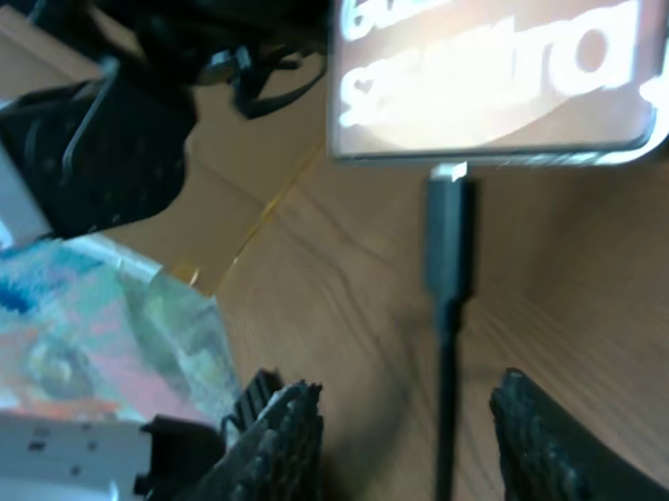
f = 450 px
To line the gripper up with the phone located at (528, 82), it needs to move 2.0 cm right.
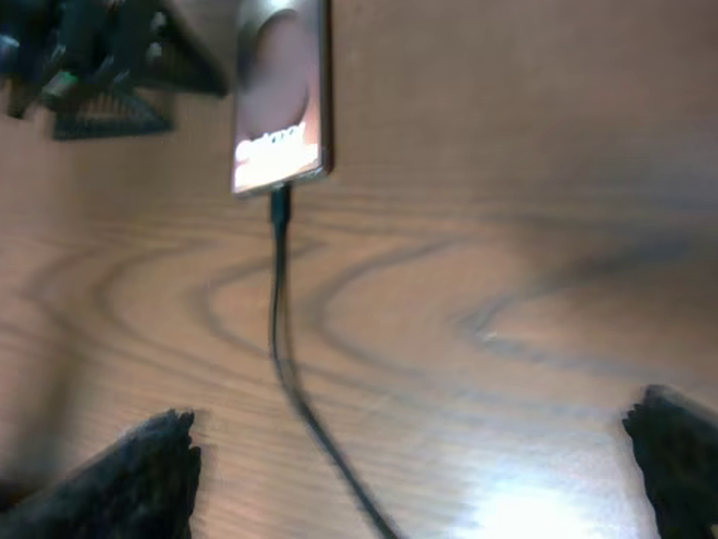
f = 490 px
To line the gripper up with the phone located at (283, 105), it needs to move 7.9 cm left.
